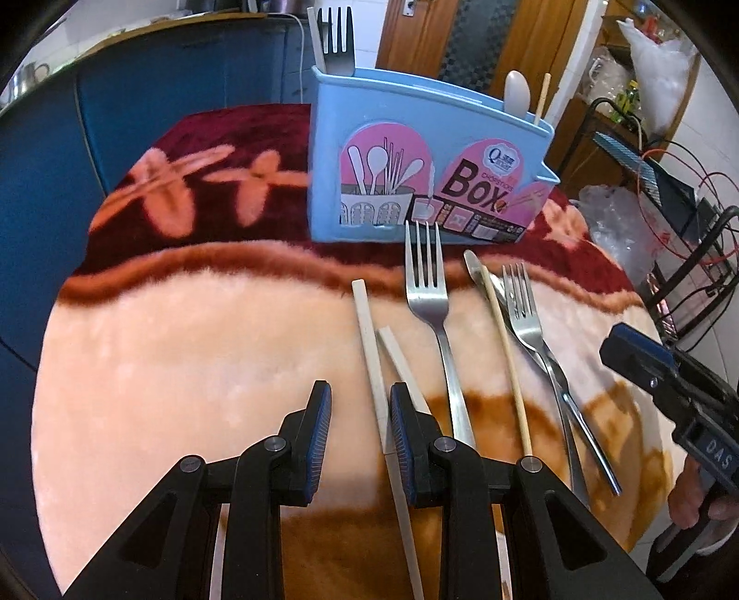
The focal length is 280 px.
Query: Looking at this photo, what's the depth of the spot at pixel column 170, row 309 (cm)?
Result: I'd estimate 13.2 centimeters.
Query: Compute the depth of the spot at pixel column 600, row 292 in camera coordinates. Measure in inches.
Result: 8.2 inches, roughly.
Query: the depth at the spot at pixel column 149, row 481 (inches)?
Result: 3.4 inches or so.
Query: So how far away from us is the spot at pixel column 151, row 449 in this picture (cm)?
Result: I'd say 9.4 centimeters.
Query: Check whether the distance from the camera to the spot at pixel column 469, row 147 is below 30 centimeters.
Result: Yes.
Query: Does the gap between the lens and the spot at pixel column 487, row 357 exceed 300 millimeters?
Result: No.
